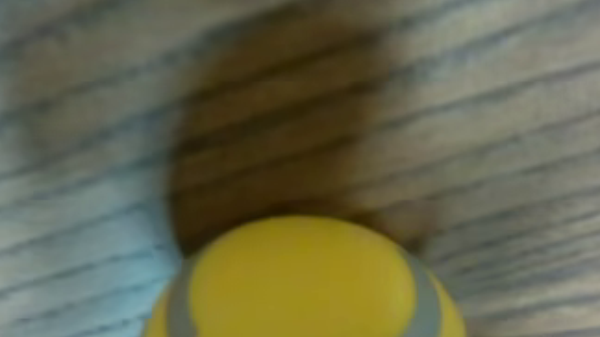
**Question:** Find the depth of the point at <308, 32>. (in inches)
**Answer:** 4.2 in

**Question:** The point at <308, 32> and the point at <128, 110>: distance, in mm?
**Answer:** 36 mm

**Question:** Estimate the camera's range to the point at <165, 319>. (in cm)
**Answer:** 9.4 cm

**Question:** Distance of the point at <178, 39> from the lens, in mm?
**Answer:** 105 mm

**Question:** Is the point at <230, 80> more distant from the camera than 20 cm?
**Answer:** No

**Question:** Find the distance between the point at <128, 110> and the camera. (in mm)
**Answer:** 109 mm

